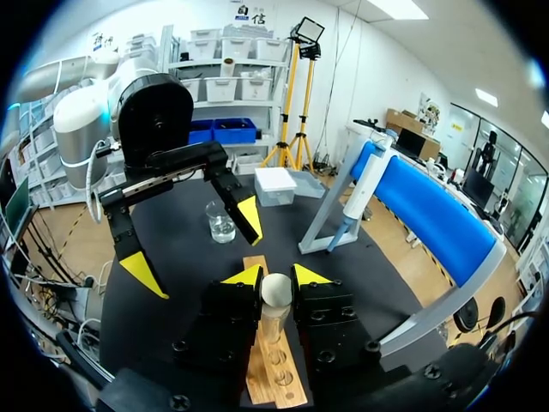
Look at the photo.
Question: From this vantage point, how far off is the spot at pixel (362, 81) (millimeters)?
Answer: 2130mm

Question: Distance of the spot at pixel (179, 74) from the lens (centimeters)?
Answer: 142cm

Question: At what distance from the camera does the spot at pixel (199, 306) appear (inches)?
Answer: 11in

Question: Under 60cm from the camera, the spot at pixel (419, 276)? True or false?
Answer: false

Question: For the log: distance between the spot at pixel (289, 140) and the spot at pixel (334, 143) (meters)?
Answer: 0.80m

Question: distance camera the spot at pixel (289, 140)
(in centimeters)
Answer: 238cm

